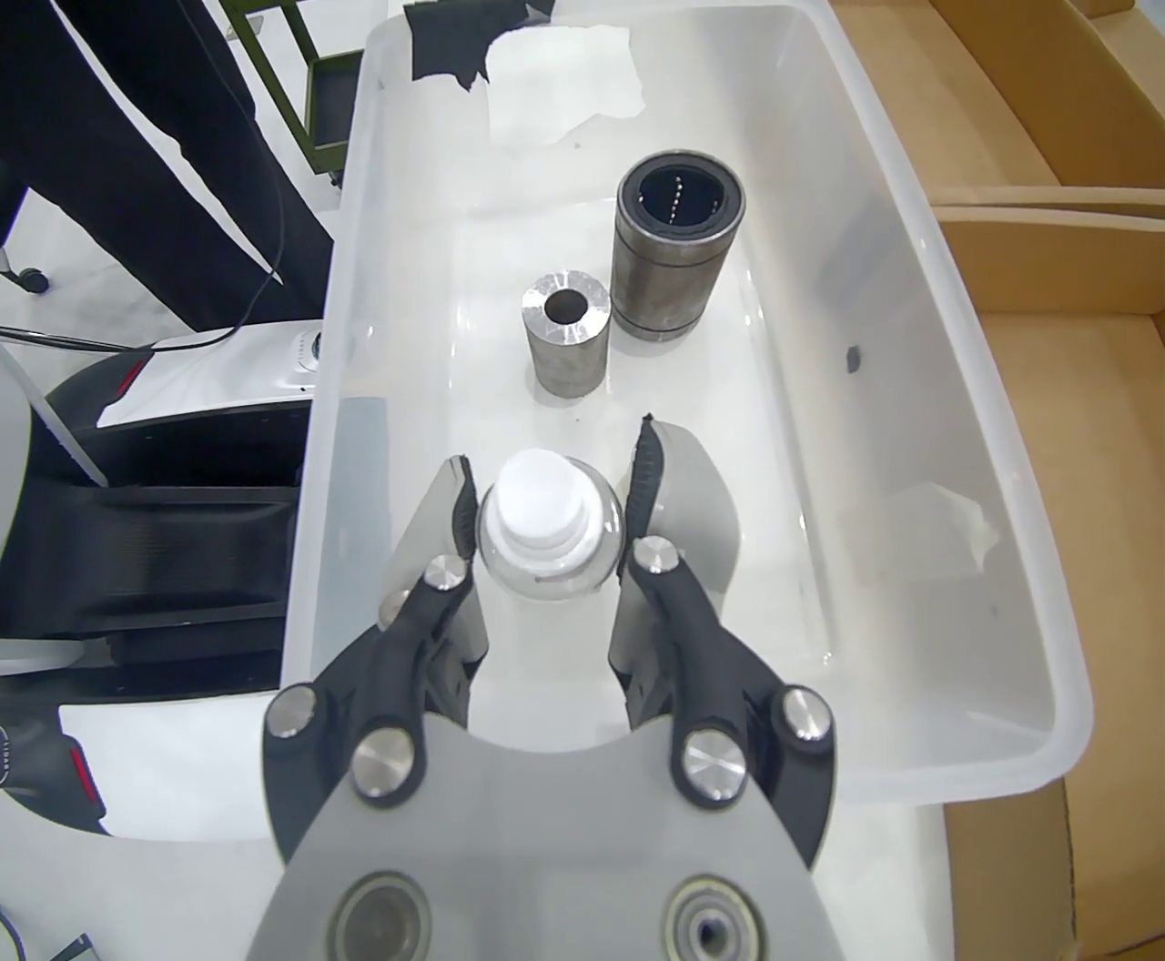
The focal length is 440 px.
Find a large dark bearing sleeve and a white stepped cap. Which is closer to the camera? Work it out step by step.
Large dark bearing sleeve: at (676, 247), depth ≈ 16.6 cm
White stepped cap: at (546, 520), depth ≈ 9.3 cm
Comparison: 9.3 < 16.6
Closer: white stepped cap
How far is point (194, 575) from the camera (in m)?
0.49
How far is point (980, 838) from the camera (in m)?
0.14
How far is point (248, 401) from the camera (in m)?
0.50
